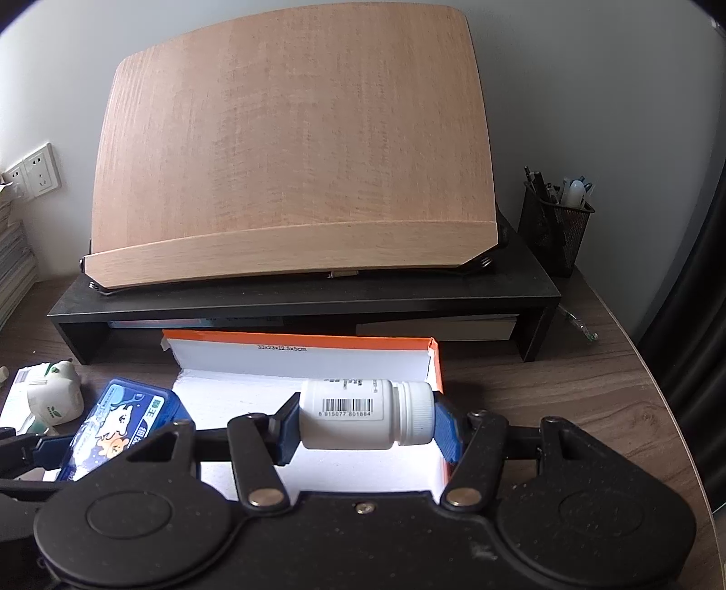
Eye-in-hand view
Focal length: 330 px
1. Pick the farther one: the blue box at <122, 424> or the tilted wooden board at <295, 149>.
the tilted wooden board
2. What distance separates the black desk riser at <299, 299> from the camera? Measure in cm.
23.7 centimetres
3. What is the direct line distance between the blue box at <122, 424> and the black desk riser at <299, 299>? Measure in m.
0.145 metres
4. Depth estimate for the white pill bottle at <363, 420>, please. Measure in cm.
12.0 centimetres
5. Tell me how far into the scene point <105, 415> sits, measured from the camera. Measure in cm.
13.9 centimetres
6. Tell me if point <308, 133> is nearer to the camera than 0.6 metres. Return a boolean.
true
